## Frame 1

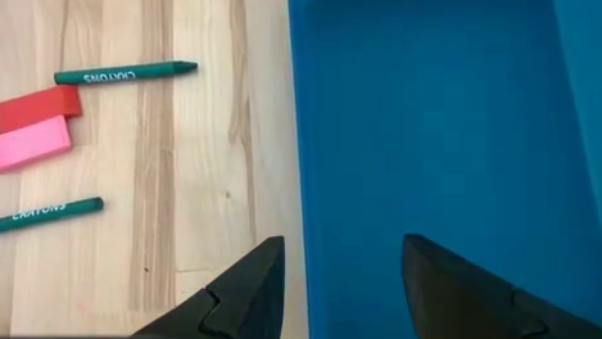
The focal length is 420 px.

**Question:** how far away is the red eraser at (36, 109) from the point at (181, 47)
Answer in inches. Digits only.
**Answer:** 3.7

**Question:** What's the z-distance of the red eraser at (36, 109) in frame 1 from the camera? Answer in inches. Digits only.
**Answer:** 9.9

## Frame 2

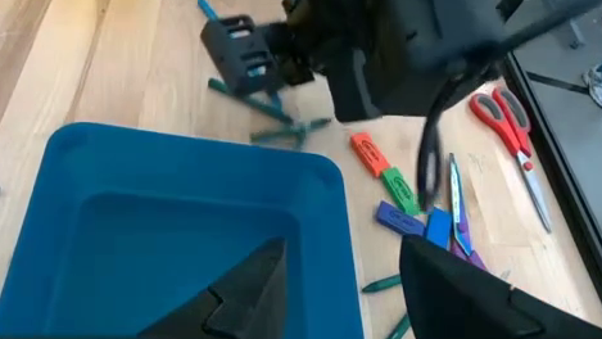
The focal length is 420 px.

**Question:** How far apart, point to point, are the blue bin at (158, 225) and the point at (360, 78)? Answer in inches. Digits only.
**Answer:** 7.0

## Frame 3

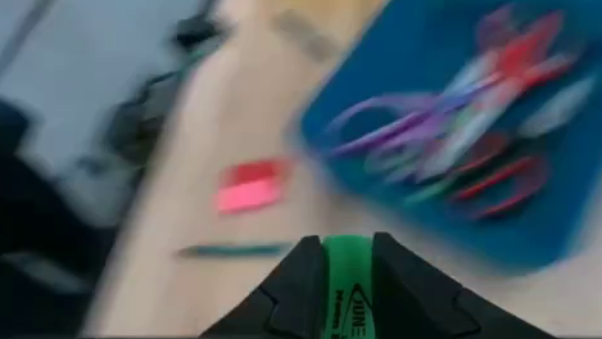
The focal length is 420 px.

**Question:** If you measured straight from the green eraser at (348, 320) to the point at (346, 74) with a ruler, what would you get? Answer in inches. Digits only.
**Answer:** 9.8

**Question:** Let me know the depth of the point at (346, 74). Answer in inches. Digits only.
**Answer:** 12.6

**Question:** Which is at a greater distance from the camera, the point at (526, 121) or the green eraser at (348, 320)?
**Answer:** point at (526, 121)

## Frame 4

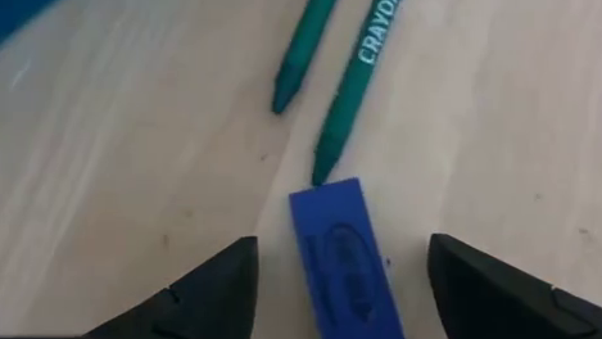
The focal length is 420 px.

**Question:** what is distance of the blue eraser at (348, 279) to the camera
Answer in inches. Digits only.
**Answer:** 4.1

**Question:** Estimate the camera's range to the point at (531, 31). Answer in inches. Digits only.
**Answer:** 5.2

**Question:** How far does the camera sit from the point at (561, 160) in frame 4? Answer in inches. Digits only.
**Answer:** 4.7

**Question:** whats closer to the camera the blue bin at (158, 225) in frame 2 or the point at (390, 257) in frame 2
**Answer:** blue bin at (158, 225) in frame 2

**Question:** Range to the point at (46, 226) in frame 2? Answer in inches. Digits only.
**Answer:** 9.4

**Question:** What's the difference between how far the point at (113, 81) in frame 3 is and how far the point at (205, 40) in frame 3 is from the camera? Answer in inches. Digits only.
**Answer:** 51.1

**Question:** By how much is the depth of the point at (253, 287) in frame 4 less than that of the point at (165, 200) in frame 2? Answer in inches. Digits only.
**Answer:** 8.4

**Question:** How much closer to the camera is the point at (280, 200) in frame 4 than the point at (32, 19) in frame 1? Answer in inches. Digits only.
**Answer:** 6.3

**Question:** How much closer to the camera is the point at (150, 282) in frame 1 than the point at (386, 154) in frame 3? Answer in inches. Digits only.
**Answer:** 3.2

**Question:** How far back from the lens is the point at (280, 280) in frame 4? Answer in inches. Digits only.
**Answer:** 4.2

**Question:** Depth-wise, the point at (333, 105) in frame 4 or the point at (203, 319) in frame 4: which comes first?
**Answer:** point at (203, 319) in frame 4

